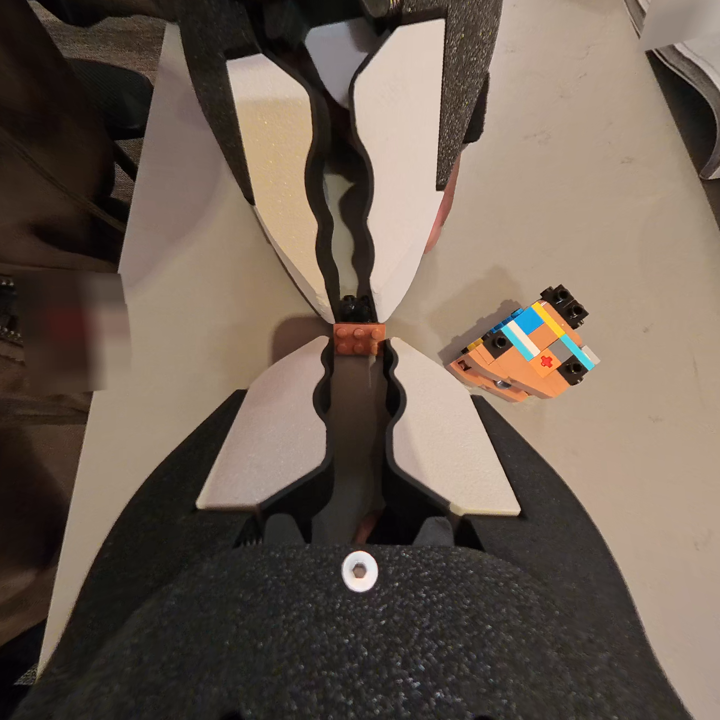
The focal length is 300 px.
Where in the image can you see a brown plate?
(358, 339)

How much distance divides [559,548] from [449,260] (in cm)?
13.6

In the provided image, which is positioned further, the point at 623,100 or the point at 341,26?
the point at 623,100

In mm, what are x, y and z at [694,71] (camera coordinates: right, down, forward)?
(182, -158, 165)

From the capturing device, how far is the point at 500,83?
0.599 feet

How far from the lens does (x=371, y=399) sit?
0.146 metres

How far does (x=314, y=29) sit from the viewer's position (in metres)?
0.099

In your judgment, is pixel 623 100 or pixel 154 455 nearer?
pixel 154 455

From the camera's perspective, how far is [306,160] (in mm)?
103

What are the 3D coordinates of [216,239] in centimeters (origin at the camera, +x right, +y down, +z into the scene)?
(-7.7, -6.5, 16.3)

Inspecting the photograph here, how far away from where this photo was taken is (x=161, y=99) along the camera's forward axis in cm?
18.0

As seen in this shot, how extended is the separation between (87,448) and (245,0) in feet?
0.595

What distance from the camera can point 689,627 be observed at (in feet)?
0.415

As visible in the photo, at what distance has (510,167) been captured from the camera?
6.74 inches

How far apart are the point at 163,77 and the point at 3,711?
417mm

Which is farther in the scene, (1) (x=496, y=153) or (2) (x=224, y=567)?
(1) (x=496, y=153)

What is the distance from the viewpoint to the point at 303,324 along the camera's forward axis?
0.154 m

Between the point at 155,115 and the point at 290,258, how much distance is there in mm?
152
